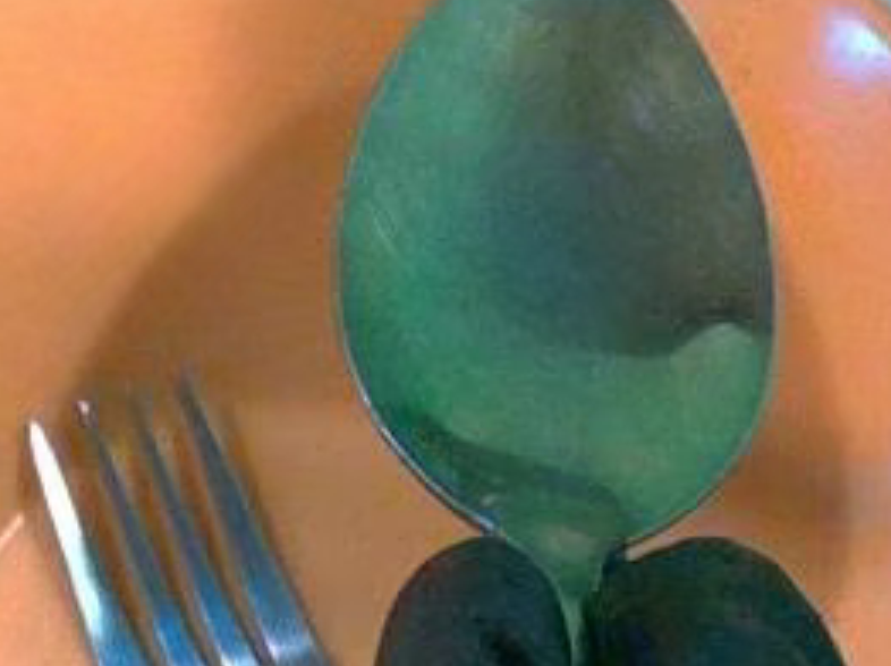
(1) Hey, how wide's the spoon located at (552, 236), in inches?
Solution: Around 1.9 inches across.
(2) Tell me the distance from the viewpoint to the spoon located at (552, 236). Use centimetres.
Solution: Approximately 12.5 centimetres.
